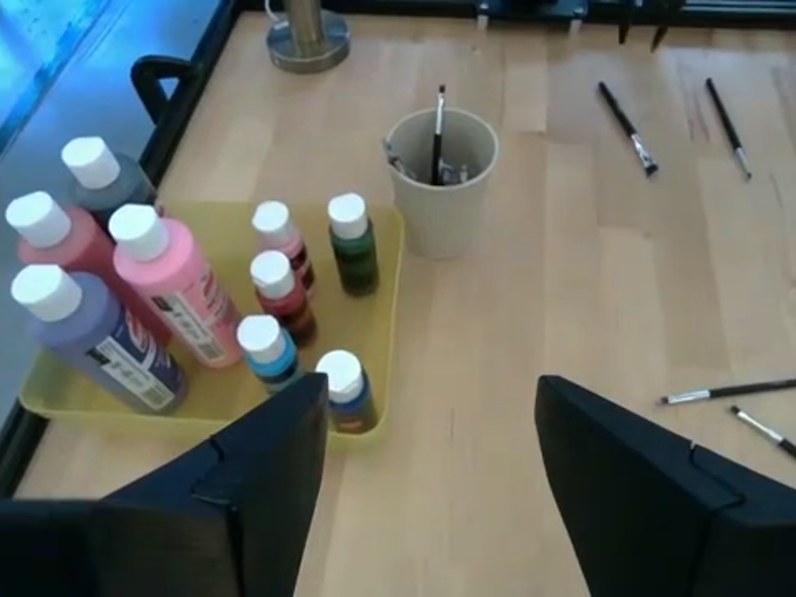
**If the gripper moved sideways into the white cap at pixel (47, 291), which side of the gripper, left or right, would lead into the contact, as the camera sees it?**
Left.

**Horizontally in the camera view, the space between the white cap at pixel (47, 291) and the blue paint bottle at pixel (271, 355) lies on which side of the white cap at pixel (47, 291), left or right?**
Right.

